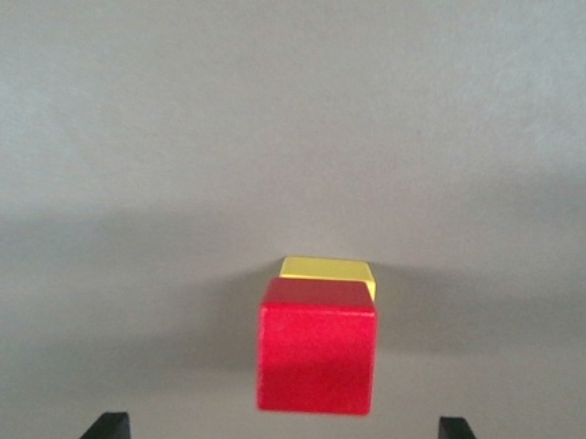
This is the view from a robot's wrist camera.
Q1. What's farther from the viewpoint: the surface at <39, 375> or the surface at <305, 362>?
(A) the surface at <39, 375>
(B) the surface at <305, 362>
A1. A

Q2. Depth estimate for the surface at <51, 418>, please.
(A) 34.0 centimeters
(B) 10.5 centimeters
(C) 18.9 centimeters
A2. A

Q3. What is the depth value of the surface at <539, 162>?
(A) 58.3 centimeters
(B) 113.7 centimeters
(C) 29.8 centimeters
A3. C

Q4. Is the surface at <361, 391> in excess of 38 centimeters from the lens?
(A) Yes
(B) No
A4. B

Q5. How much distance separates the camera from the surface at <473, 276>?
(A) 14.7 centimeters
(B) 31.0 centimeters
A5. B

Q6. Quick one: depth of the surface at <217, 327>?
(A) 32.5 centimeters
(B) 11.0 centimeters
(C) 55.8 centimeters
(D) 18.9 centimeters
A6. A

